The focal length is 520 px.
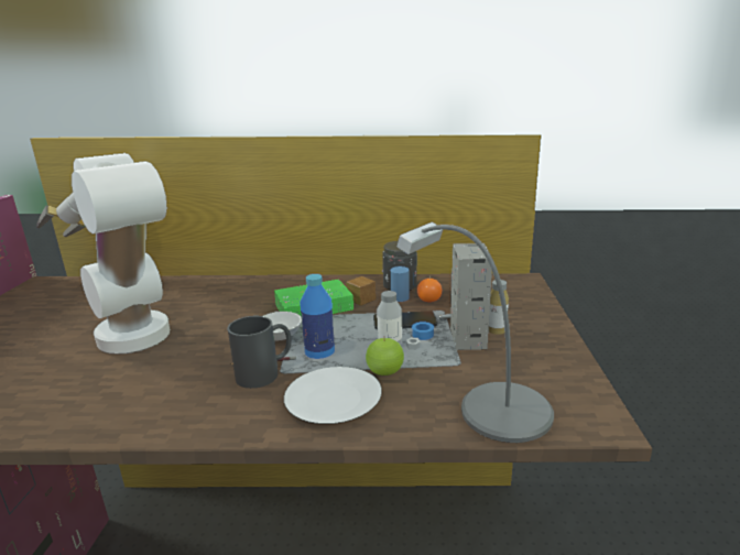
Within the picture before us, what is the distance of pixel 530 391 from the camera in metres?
0.888

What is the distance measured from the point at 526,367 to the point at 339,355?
372 millimetres

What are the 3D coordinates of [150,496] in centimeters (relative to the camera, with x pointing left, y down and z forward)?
(80.6, 80.9, 199.1)

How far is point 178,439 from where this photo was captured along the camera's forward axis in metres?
0.846

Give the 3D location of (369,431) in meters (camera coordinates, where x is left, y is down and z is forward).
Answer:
(-0.001, 0.247, 0.841)

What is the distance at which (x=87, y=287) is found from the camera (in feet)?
3.611

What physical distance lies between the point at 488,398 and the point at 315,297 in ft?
1.225

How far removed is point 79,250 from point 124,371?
808mm

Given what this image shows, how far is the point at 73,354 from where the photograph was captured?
1117 millimetres

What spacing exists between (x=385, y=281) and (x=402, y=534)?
0.953 metres

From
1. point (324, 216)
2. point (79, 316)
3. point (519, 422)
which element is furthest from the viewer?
point (324, 216)

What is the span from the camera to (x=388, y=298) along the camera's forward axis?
104.5 cm

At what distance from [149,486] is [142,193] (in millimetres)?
1498

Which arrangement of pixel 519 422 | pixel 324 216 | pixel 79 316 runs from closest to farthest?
pixel 519 422 → pixel 79 316 → pixel 324 216

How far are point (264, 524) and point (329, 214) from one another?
1.103 meters

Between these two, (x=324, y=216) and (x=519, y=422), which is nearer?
(x=519, y=422)

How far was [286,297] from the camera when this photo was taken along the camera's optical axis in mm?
1243

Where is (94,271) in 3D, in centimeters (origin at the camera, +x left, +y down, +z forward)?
(53.6, -1.2, 106.1)

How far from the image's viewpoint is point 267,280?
1455mm

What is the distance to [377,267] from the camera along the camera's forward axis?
163.4 cm

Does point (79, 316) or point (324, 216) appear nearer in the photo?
point (79, 316)

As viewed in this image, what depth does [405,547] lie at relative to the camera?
1709 mm
